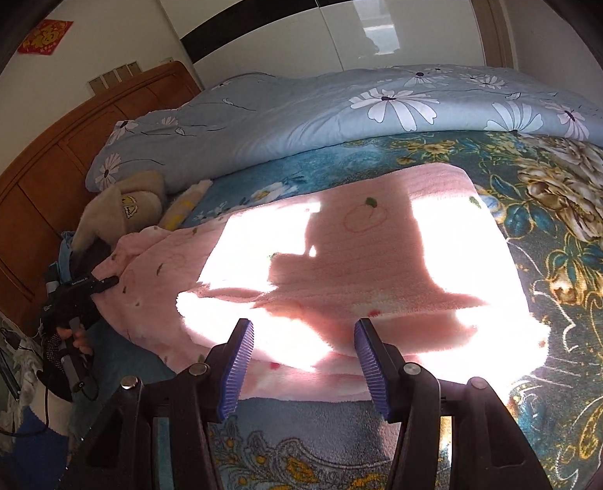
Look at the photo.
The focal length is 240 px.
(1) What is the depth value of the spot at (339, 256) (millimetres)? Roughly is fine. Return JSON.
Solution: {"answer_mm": 179}
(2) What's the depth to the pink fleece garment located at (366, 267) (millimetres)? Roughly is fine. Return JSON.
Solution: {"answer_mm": 161}
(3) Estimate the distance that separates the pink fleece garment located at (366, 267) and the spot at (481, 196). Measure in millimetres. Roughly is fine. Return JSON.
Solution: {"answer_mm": 201}
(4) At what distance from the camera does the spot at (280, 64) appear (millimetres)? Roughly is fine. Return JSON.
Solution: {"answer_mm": 1293}
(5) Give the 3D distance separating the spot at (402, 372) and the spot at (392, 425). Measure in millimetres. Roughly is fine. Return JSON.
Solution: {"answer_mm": 91}
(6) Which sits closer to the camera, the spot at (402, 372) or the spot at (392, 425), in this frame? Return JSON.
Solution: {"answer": "spot at (402, 372)"}
